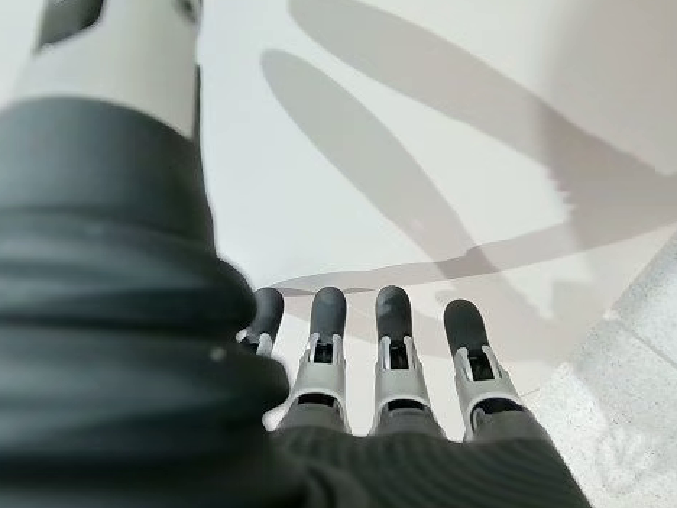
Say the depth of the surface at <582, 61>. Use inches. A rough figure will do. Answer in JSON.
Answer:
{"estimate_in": 8}
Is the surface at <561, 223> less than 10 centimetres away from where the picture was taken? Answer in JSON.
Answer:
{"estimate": false}
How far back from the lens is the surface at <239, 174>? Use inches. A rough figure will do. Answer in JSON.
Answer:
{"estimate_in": 6}
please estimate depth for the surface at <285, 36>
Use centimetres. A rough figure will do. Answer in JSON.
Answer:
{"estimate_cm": 13}
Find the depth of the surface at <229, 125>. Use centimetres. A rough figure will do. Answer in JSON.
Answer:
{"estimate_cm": 13}
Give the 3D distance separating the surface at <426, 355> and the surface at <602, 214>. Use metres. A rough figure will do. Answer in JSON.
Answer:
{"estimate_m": 0.18}
